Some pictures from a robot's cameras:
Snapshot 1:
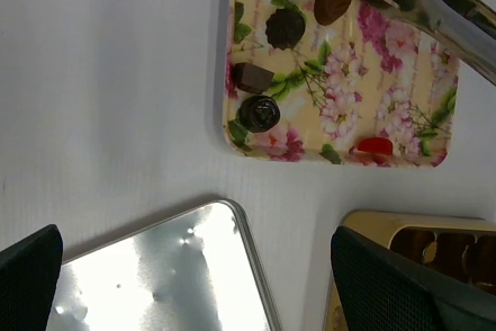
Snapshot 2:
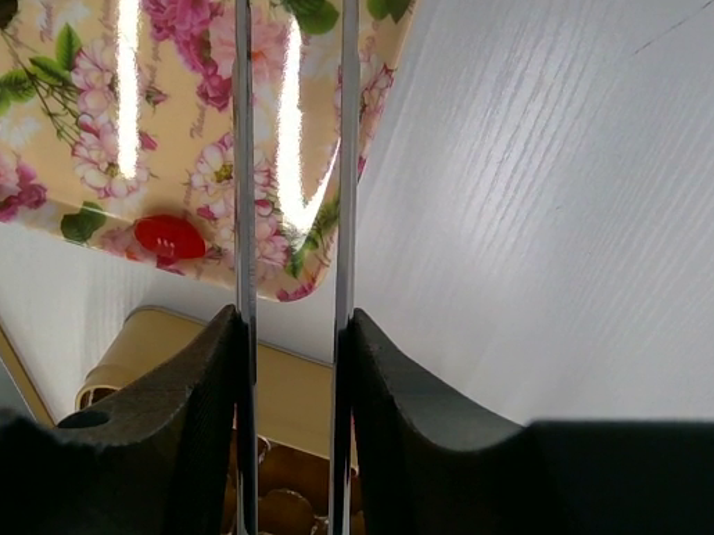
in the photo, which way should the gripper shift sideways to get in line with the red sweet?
Left.
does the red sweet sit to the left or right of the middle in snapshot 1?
Right.
